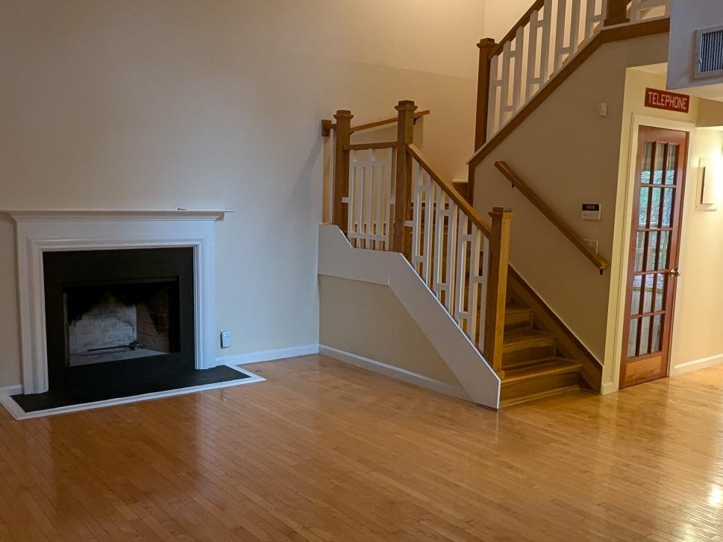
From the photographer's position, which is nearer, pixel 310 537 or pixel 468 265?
pixel 310 537

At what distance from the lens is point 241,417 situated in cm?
477

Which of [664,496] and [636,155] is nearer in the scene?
[664,496]

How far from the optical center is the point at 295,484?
12.1 feet

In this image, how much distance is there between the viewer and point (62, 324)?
17.3 ft

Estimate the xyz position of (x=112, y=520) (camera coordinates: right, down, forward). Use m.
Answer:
(-1.16, 1.16, 3.21)

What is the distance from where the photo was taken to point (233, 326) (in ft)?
20.4

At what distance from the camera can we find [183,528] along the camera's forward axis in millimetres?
3152

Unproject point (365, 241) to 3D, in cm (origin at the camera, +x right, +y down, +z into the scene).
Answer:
(2, -25, 623)

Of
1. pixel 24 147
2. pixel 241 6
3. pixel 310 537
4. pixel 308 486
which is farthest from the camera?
pixel 241 6

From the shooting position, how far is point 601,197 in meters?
5.58

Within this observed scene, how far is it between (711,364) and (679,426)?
2.18 m

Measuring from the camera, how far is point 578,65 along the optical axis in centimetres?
568

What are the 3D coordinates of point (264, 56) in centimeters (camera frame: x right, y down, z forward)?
(-85, -185, 618)

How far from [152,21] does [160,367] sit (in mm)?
2780

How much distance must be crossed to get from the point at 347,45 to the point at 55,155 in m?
2.90

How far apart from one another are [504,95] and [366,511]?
433cm

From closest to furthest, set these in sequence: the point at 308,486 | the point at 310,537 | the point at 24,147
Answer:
the point at 310,537, the point at 308,486, the point at 24,147

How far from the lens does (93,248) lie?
5341 millimetres

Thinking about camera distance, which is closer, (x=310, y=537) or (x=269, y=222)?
(x=310, y=537)

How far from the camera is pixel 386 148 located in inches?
236

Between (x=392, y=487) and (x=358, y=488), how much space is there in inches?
7.2

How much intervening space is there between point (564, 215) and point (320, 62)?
8.43 feet
